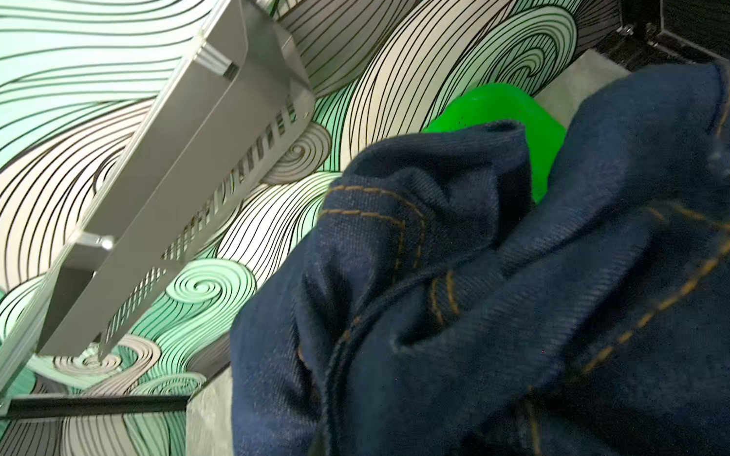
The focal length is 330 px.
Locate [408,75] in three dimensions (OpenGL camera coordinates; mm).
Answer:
(58, 191, -430)

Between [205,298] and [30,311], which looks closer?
[30,311]

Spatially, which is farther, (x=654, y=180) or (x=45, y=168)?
(x=45, y=168)

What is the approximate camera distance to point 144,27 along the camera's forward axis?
0.299 meters

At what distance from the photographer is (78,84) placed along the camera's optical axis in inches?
12.44

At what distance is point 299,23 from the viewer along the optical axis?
0.339 metres

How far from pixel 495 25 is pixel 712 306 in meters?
0.443

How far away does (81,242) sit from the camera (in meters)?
0.401

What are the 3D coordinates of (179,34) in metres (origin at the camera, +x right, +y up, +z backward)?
(-0.183, 0.179, -0.313)

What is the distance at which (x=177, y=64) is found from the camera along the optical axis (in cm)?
33.0

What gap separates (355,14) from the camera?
352mm

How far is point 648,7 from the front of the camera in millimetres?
423

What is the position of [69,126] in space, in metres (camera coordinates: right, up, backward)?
(-0.316, 0.102, -0.341)

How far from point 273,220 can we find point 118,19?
12.53 inches

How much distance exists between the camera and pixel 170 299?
2.006 ft

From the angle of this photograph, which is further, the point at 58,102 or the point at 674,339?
the point at 58,102

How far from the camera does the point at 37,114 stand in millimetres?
323

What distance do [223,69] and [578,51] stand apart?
1.612 ft

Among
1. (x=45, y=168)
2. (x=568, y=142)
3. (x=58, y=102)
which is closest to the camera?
(x=568, y=142)

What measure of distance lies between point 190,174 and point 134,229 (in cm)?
7.2

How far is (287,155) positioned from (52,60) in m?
0.253

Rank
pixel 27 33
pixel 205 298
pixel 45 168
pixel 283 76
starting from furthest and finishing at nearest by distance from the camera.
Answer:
pixel 205 298 > pixel 45 168 > pixel 27 33 > pixel 283 76

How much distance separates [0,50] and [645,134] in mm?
458
